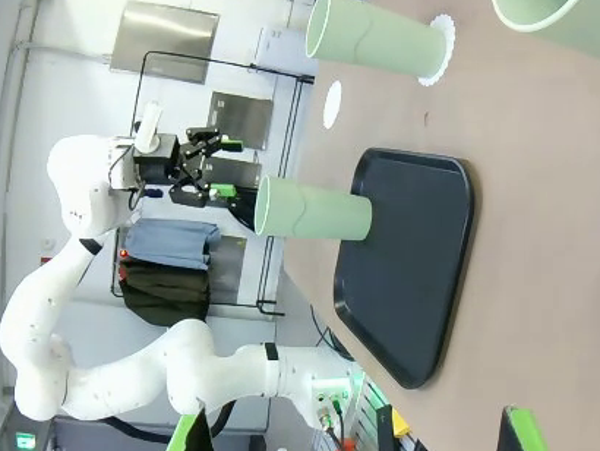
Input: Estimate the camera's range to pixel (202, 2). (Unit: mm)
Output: Around 4083 mm.
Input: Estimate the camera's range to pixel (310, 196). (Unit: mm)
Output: Around 730 mm.
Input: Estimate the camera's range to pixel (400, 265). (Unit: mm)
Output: Around 655 mm.
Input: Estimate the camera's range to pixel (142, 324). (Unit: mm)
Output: Around 4243 mm.
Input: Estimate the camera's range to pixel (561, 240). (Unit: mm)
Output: Around 389 mm.
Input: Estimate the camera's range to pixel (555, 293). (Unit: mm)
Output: Around 387 mm.
